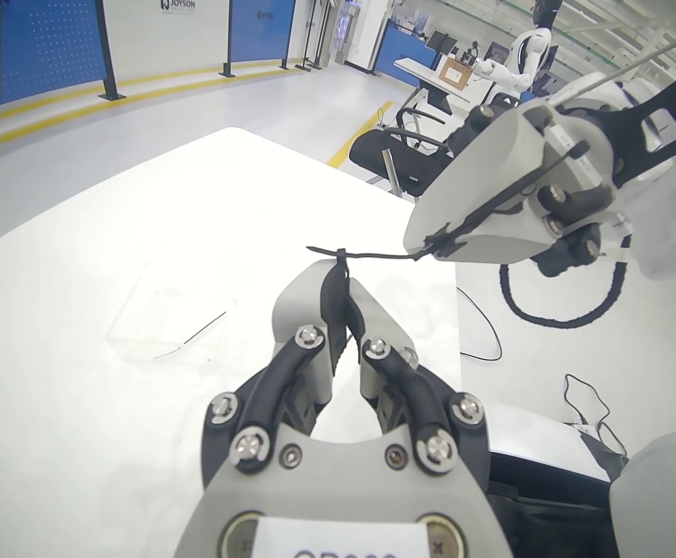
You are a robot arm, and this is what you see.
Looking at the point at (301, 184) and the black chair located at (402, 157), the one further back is the black chair located at (402, 157).
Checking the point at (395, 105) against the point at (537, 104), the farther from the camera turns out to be the point at (395, 105).
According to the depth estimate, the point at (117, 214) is 336 millimetres from the camera.
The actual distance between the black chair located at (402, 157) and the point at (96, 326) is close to 1220 millimetres.
